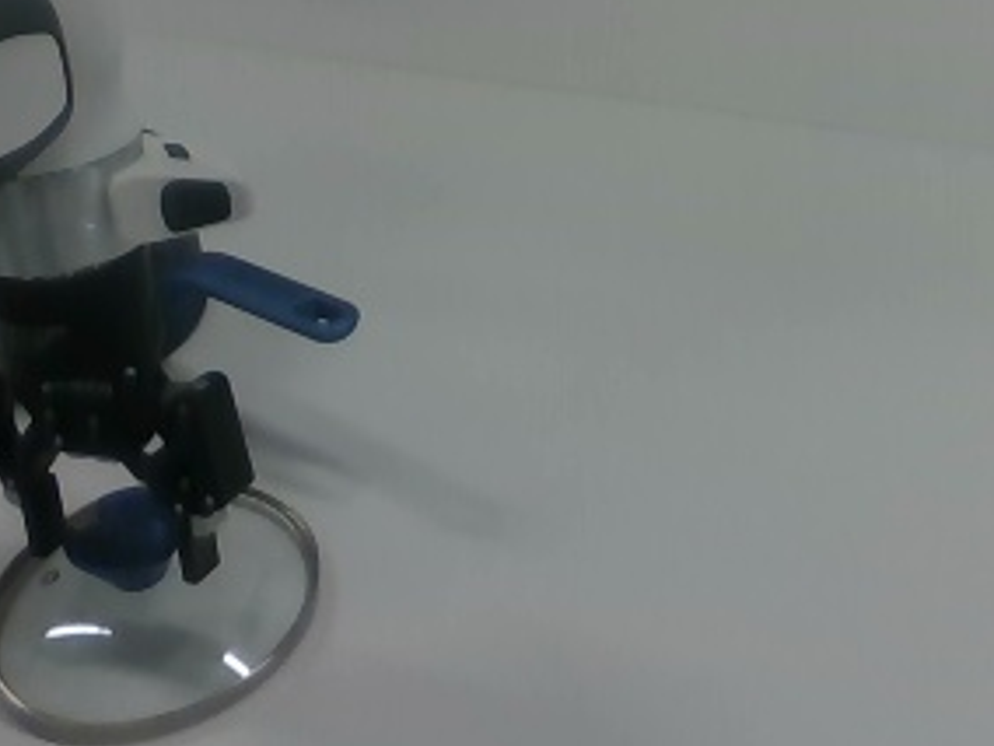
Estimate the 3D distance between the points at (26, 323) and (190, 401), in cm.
8.1
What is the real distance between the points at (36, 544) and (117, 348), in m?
0.14
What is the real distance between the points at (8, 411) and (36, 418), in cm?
5.0
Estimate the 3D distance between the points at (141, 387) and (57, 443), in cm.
6.4
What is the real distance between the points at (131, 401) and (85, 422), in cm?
2.5
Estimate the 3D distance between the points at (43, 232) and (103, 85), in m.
0.07
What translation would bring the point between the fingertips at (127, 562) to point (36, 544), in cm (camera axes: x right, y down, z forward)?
-4.6, -0.7, 0.8
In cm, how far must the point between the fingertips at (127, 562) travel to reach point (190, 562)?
5.1
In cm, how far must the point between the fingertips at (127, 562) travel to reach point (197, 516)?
6.6
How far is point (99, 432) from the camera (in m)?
0.98
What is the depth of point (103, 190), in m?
0.93
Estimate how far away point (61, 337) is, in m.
0.95
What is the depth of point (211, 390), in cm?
97.1
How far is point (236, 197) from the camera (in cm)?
96.0
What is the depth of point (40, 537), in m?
1.04
